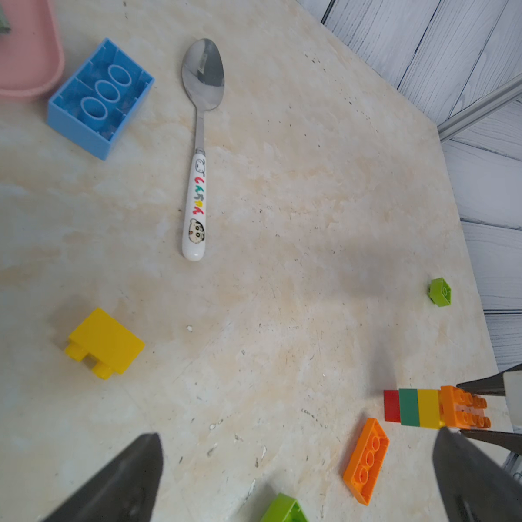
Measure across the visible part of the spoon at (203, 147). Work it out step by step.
Actual span ≈ 17.3 cm
Edge pixels: (203, 39), (203, 254)
Apparent span = 254 − 39 = 215 px
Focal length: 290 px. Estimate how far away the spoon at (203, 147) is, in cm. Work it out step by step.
Depth = focal length × actual span / apparent span = 290 × 17.3 / 215 = 23.3 cm
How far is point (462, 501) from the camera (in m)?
0.07
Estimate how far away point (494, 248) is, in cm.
67.4
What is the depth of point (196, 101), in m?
0.24
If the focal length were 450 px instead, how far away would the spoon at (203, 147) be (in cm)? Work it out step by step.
Depth = focal length × actual span / apparent span = 450 × 17.3 / 215 = 36.2 cm
